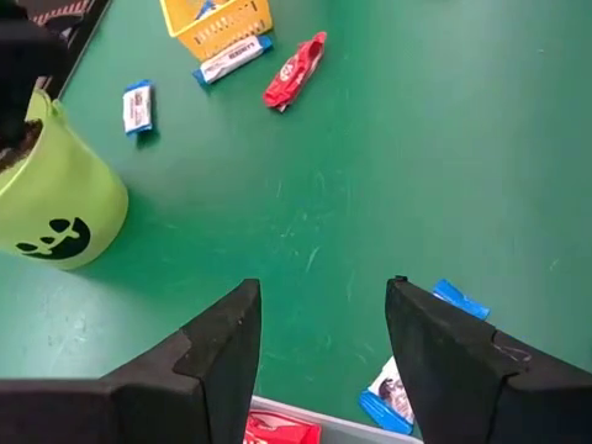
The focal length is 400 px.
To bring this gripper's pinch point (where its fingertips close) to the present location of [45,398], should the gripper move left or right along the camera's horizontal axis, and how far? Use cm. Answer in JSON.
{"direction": "left", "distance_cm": 3.0}

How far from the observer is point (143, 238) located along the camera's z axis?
37.3cm

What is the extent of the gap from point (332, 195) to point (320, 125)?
77 millimetres

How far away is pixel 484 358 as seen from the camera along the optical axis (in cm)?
6.4

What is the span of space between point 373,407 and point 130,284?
23.2cm

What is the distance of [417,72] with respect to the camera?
13.88 inches

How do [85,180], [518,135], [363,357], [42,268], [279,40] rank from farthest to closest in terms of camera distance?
1. [279,40]
2. [42,268]
3. [85,180]
4. [518,135]
5. [363,357]

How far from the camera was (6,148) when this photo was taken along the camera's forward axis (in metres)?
0.312

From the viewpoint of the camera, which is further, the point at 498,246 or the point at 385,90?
the point at 385,90

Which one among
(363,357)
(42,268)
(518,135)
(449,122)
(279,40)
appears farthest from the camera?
(279,40)

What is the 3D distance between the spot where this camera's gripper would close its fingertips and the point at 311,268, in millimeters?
191

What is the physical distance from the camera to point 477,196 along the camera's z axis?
0.927 feet

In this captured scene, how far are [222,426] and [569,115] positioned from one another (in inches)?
12.70

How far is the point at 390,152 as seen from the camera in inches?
12.74

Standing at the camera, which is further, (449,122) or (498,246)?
(449,122)

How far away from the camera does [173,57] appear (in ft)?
1.635

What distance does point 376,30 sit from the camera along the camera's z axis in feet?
1.296

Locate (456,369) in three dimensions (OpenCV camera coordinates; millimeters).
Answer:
(28, 26, 70)

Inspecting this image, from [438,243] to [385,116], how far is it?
0.412ft

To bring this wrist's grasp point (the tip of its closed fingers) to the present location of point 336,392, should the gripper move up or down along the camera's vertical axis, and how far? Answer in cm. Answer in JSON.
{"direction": "down", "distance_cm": 8.9}

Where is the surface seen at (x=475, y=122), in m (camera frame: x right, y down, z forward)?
(0.138, -0.077, 0.310)

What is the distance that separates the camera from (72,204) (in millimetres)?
332

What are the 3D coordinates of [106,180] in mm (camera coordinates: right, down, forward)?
(-179, -39, 372)

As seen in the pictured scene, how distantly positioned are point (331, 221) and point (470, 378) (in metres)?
0.248

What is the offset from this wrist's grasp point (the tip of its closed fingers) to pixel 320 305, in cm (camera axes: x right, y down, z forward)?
(0.9, 3.9, 17.4)

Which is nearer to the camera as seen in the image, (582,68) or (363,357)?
(363,357)
